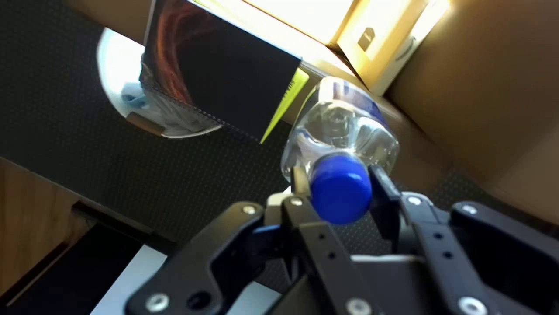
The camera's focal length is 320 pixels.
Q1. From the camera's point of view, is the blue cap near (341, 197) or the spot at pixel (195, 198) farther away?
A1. spot at pixel (195, 198)

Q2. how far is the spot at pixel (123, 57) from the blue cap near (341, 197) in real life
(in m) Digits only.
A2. 1.003

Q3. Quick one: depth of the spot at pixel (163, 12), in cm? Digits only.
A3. 44.6

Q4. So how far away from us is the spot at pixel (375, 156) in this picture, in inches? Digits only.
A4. 8.2

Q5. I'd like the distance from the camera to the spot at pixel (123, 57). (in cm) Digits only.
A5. 96.5

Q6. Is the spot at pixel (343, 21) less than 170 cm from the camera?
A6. Yep.

